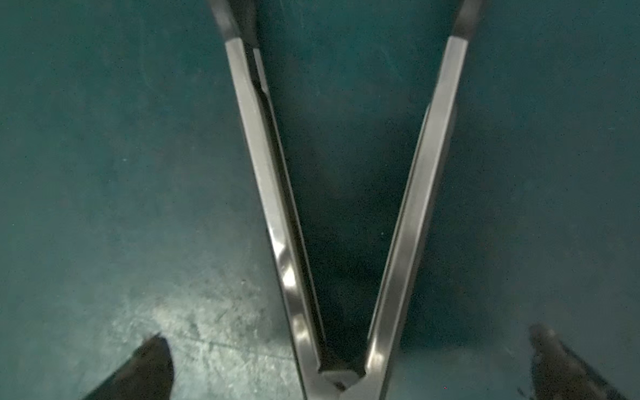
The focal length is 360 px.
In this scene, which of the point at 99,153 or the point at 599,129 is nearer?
the point at 599,129

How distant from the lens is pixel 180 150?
0.15m

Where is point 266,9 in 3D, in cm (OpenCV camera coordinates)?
(-2.1, -7.3, 14.4)

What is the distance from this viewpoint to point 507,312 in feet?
0.46

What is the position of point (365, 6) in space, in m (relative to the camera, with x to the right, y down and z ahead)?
(0.019, -0.073, 0.139)

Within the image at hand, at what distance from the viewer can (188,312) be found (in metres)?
0.15

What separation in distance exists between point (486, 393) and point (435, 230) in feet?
0.20

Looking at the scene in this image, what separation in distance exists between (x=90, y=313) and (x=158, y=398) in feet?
0.24

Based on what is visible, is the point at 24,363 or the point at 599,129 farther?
the point at 24,363

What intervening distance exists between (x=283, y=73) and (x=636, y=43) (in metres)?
0.14

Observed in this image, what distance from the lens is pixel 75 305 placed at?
161 millimetres

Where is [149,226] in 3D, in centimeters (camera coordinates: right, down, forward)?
(-6.7, 0.9, 15.5)

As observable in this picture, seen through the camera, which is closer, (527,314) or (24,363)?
(527,314)

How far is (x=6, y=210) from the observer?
16.2 cm

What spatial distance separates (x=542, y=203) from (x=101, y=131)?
0.18 m

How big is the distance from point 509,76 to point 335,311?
0.11 m

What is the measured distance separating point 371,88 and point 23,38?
5.79 inches

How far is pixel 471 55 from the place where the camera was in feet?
0.45

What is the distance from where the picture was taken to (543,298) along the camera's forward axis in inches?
5.44

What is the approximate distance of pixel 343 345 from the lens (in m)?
0.15

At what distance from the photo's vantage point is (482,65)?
0.445 ft
